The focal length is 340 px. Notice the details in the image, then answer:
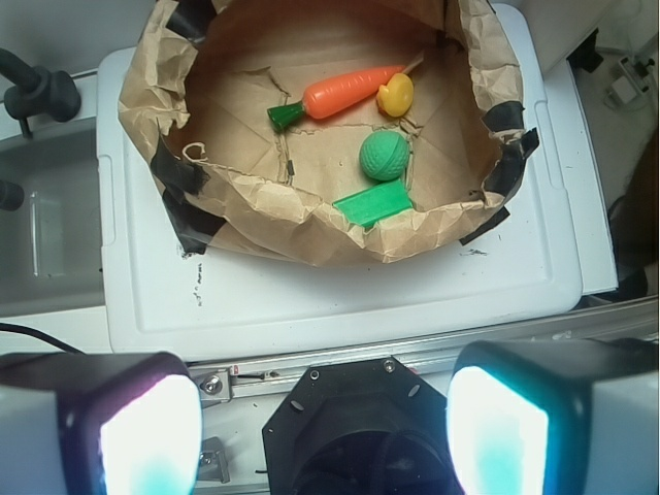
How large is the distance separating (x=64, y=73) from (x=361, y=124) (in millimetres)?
278

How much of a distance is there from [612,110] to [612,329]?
199 millimetres

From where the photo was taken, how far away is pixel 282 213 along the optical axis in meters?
0.173

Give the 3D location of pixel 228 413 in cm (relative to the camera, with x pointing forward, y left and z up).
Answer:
(27.2, 6.9, -13.1)

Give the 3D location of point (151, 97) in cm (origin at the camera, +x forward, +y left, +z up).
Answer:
(19.8, 9.8, 9.3)

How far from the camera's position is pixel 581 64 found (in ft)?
0.933

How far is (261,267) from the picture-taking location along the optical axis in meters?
0.281

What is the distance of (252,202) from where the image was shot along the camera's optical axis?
0.572 ft

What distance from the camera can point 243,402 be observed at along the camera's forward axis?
0.273 m

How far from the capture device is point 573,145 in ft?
0.934

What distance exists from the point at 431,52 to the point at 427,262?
7.26 inches

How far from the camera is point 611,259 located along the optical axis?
0.276 metres

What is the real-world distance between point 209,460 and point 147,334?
11.2cm

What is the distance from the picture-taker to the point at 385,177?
0.889 ft

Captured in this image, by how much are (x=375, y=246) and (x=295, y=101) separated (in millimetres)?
181

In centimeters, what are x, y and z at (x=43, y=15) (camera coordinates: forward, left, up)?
(25.4, 23.0, 20.1)

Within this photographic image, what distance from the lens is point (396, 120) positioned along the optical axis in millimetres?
291

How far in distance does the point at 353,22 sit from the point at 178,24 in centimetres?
15.9
